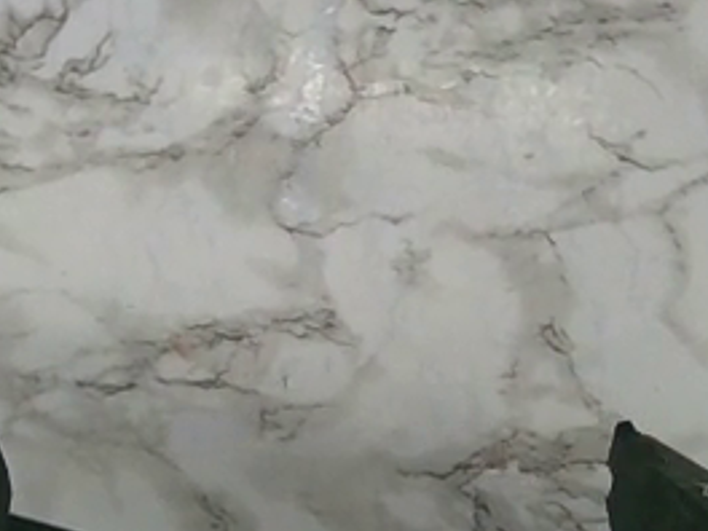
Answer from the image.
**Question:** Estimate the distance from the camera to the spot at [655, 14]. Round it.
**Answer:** around 15 inches

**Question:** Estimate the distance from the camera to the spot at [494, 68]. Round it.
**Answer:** around 15 inches

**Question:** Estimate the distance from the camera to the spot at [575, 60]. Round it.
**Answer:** around 15 inches

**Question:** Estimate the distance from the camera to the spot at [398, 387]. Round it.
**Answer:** around 16 inches

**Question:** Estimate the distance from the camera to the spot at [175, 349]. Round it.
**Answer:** around 17 inches

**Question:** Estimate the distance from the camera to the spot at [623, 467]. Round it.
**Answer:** around 5 inches

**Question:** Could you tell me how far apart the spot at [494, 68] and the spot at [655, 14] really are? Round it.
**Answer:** around 2 inches

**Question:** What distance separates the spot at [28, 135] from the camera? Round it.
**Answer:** around 18 inches

